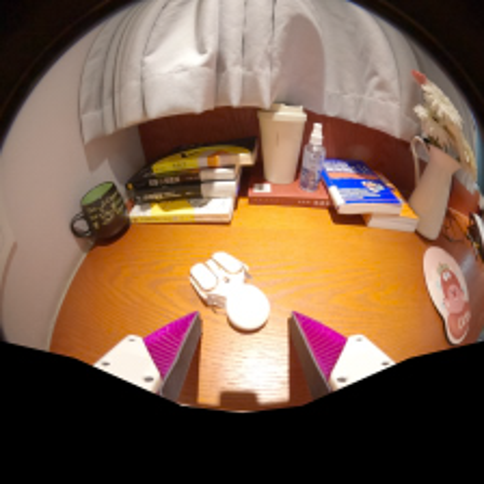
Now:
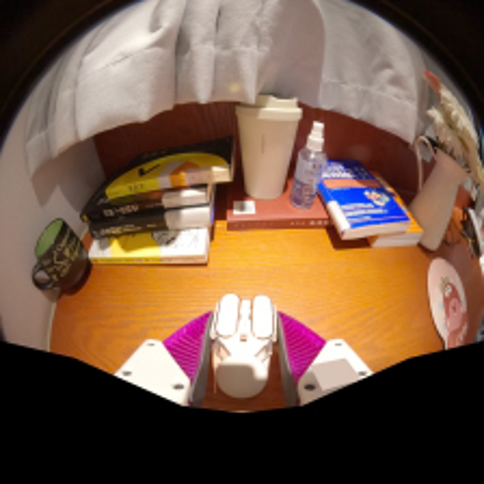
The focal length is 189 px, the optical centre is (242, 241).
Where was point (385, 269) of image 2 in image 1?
[379, 243]
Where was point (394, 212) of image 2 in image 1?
[386, 197]
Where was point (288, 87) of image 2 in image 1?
[297, 98]
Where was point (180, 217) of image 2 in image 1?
[213, 187]
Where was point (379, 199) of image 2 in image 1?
[373, 187]
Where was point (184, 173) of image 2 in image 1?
[218, 157]
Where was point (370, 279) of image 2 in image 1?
[364, 248]
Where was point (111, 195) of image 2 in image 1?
[156, 170]
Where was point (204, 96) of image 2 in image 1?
[235, 102]
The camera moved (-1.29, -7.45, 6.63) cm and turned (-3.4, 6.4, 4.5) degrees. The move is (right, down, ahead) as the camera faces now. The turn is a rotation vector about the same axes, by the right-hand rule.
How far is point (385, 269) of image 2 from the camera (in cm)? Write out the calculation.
Same point in image 1: (379, 243)
Lens distortion: too large to triangulate
Depth ≈ 23.1 cm
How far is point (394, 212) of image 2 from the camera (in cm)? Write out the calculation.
Same point in image 1: (386, 197)
Lens distortion: too large to triangulate
Depth ≈ 23.1 cm
